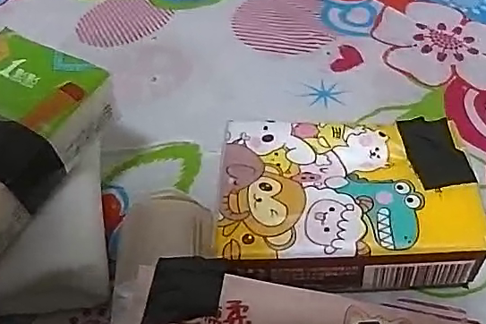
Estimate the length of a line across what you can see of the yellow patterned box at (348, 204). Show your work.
Physical size ≈ 7.3 cm
Edge pixels: (220, 206), (483, 203)
Size in the image = sqrt((483 - 220)^2 + (206 - 203)^2) = 263 px
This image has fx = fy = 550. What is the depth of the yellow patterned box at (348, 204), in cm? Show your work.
Depth = focal length * physical size / size in the image = 550 * 7.3 / 263 = 15.3 cm
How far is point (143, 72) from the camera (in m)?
0.241
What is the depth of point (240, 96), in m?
0.222
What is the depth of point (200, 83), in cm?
23.0
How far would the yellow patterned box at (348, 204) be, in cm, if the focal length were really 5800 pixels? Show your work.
Depth = focal length * physical size / size in the image = 5800 * 7.3 / 263 = 161.0 cm
